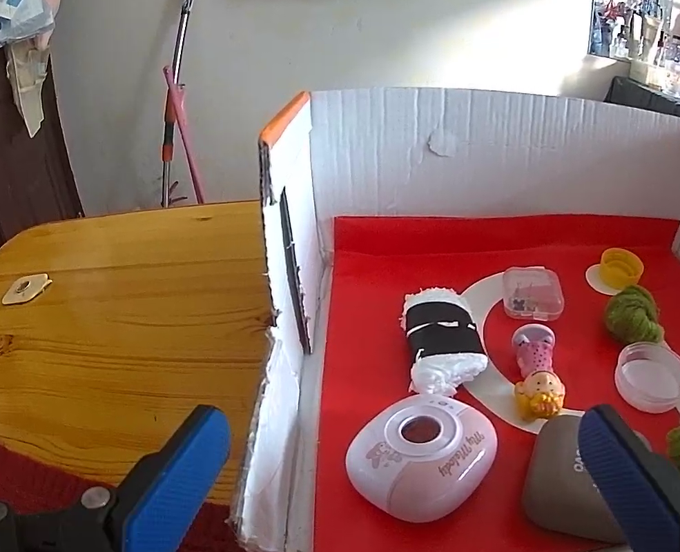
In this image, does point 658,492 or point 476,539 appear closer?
point 658,492

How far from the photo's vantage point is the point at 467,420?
135mm

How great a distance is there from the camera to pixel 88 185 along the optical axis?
1.350m

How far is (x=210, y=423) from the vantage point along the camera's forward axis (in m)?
0.101

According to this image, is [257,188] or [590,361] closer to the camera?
[590,361]

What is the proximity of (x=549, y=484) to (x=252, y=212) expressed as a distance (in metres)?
0.309

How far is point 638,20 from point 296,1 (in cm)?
101.5

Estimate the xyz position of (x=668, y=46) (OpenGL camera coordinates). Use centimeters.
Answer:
(91.9, 69.3, -81.6)

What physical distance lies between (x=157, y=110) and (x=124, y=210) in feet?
1.316

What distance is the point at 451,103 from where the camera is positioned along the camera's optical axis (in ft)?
0.737

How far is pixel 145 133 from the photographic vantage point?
4.044 ft

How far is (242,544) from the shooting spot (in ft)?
0.287

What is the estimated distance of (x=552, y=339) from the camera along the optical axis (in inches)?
7.08

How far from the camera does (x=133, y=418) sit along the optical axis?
7.29 inches

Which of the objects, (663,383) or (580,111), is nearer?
(663,383)

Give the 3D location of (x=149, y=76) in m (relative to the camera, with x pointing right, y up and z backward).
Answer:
(-0.615, 0.615, -1.124)

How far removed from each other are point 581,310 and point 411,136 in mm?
143
